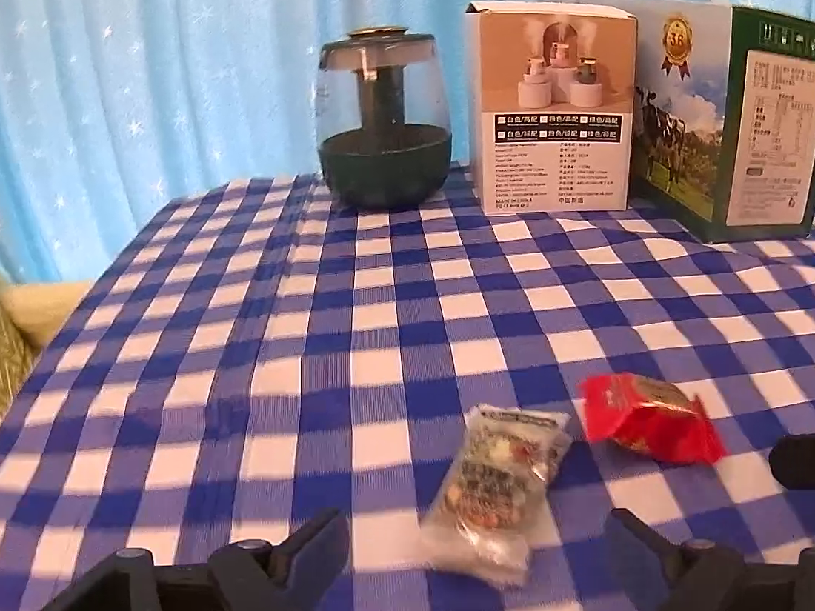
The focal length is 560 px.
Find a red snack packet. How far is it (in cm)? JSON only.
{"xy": [648, 418], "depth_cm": 23.4}
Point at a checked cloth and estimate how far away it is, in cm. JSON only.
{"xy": [344, 329], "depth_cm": 33.1}
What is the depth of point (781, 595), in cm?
7.9
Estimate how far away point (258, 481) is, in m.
0.24
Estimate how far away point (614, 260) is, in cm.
39.9
